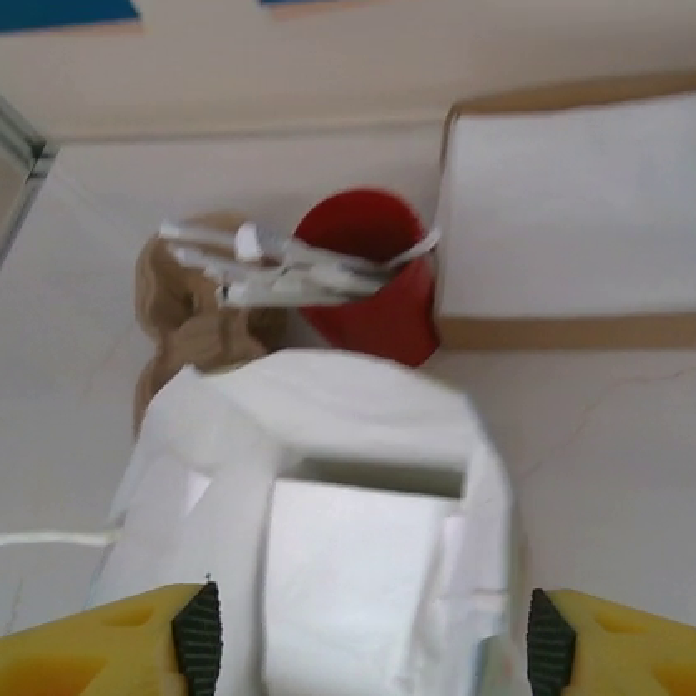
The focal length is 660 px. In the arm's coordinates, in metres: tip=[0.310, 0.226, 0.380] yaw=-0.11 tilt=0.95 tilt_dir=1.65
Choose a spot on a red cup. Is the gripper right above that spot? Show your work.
Red cup: pixel (371, 225)
Where the gripper would land: (470, 661)
Error right in the image ≈ -0.074 m
Error up in the image ≈ 0.307 m
Image right, in the arm's axes = (cos(yaw), sin(yaw)) = (cos(-0.11), sin(-0.11)) = (0.994, -0.110)
Image up, in the arm's axes = (-sin(yaw), cos(yaw)) = (0.110, 0.994)
Move = error right × image right + error up × image up = -0.074 × (0.994, -0.110) + 0.307 × (0.110, 0.994) = (-0.040, 0.313) m
Goal = tip + move = (0.310, 0.226) + (-0.040, 0.313) = (0.270, 0.539) m
Distance to move = √((-0.040)² + 0.313²) = 0.316 m
Lined up (within 0.02 m)? 0.316 ≥ 0.02, so no
